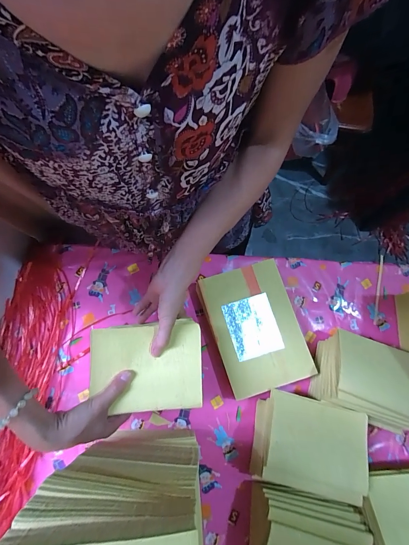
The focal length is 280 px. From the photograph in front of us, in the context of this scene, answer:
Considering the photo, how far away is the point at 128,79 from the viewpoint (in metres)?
0.190

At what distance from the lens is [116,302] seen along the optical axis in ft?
1.872

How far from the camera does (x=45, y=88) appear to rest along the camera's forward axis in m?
0.182

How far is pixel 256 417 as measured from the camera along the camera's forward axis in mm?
526

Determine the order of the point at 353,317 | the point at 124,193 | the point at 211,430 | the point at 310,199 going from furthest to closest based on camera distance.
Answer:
the point at 310,199 → the point at 353,317 → the point at 211,430 → the point at 124,193

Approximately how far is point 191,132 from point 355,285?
52.1cm

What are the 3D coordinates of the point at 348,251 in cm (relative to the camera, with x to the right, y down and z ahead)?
(72.3, -10.5, 140.9)

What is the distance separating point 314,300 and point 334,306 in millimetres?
43

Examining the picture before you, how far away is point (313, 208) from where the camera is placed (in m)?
1.490

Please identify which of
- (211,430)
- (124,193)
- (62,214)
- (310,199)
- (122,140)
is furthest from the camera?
(310,199)

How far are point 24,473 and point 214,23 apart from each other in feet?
2.174

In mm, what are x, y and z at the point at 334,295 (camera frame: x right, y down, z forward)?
(276, 50, 597)

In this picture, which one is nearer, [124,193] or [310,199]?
[124,193]

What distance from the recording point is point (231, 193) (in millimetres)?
371

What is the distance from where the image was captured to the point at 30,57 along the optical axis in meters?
0.169

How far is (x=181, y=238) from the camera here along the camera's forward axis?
1.314ft

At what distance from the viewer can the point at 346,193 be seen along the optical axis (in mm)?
1393

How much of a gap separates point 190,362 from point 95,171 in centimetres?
29.5

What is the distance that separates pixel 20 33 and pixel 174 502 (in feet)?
1.290

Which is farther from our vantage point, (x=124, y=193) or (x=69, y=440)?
(x=69, y=440)

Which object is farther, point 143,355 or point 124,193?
point 143,355

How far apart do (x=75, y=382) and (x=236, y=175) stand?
1.556 feet

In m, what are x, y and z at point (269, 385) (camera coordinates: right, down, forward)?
(0.116, 0.202, 0.503)
